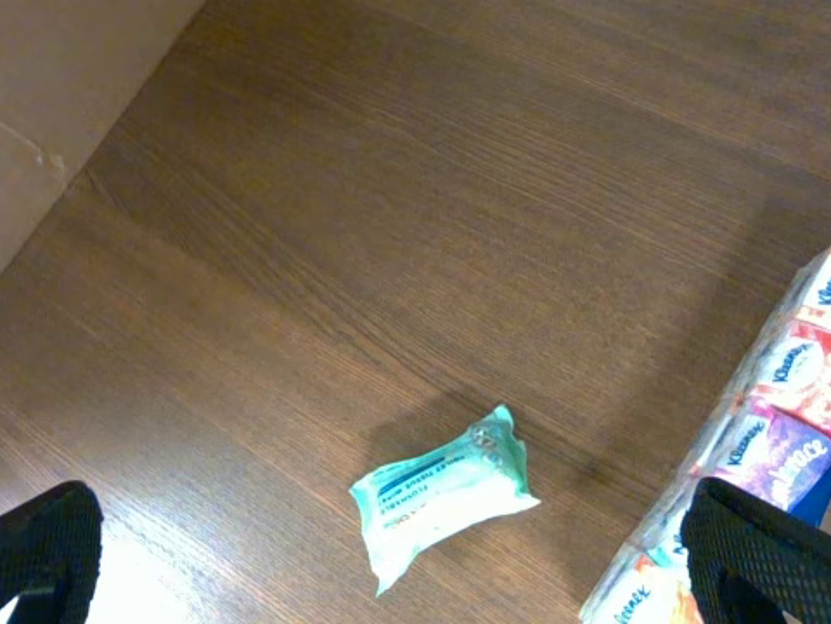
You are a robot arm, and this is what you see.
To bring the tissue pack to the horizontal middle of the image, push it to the left.
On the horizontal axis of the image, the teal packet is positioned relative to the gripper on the right.
